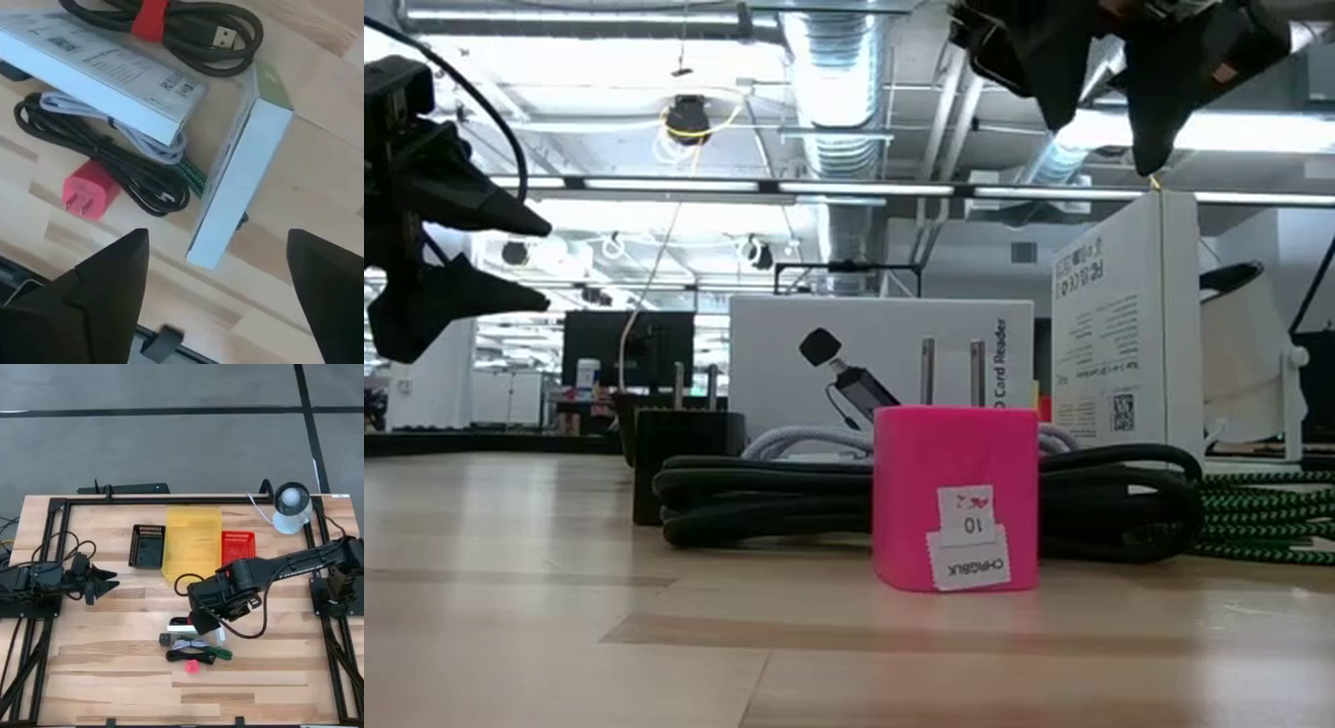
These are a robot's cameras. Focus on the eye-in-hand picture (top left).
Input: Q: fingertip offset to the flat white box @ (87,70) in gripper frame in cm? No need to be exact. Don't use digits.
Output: Six centimetres to the left, five centimetres up, eight centimetres forward
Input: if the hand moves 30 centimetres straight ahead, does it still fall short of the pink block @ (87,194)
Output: Nope
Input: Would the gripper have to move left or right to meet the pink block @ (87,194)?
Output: Left
